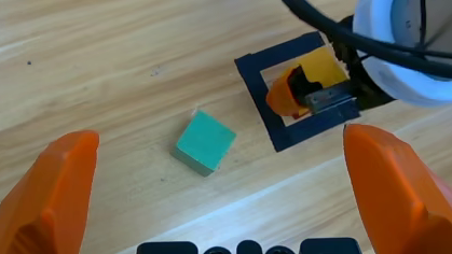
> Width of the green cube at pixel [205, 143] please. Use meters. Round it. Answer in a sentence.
A grasp on the green cube at pixel [205, 143] requires a jaw opening of about 0.04 m.
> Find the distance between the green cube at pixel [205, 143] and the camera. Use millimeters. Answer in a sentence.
The camera sees the green cube at pixel [205, 143] at a depth of 364 mm.
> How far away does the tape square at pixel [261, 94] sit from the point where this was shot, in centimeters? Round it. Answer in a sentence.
The tape square at pixel [261, 94] has a depth from the camera of 43 cm.
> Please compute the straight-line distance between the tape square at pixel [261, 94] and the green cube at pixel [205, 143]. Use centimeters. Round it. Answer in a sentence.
The real-world distance between the tape square at pixel [261, 94] and the green cube at pixel [205, 143] is approximately 10 cm.
